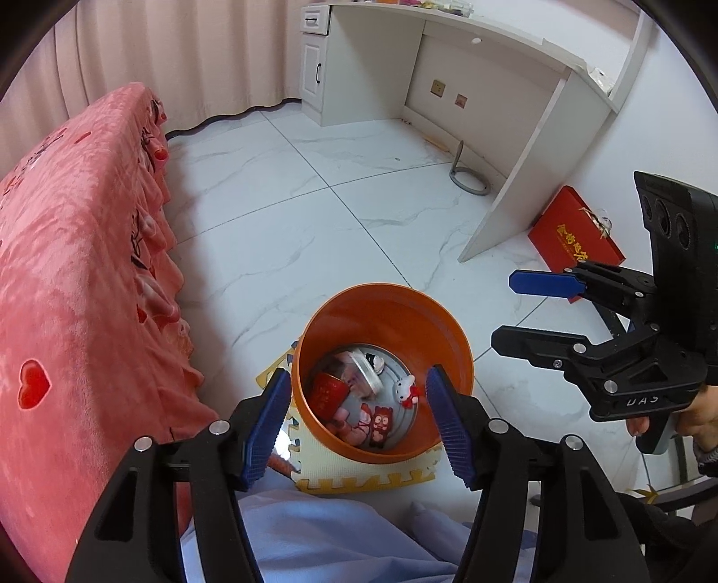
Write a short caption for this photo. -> Black grippers with blue pads reach around a bin of small toys beside a bed in a tiled room.
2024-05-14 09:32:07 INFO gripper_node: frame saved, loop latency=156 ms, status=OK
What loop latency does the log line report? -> 156 ms
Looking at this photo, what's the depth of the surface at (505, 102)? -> It's roughly 84.4 cm from the lens.
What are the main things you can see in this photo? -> There is a bed with a fuzzy cover, a round bin holding small toys, a foam mat, a white desk, a red bag, curtains and black gripper parts.
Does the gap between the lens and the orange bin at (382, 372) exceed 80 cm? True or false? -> false
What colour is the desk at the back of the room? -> The desk is white.
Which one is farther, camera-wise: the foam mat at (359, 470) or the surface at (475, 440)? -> That's the foam mat at (359, 470).
